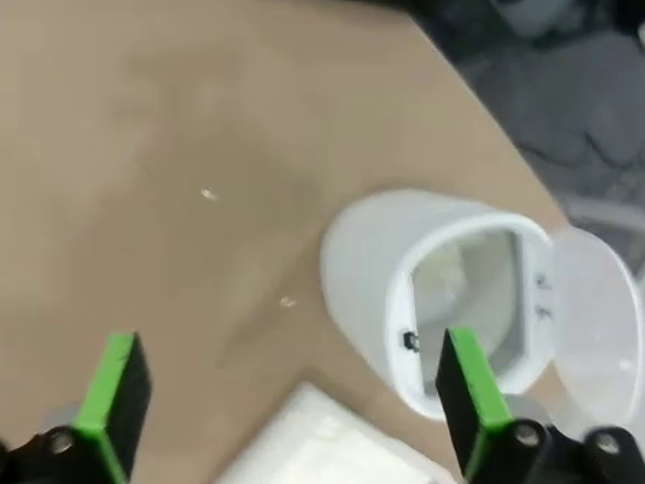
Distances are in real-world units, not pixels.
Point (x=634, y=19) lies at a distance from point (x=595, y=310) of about 110.2 centimeters.
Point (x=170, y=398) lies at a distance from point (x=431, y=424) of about 25.2 centimeters.
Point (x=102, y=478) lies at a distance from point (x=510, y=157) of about 44.5 centimeters.
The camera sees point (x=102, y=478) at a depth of 8.3 centimeters.
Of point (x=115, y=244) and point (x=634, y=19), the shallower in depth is point (x=115, y=244).
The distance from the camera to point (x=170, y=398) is 40.6 centimeters.
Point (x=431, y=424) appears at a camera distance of 48.9 centimeters.
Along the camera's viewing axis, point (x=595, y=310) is 26.8 centimeters out.
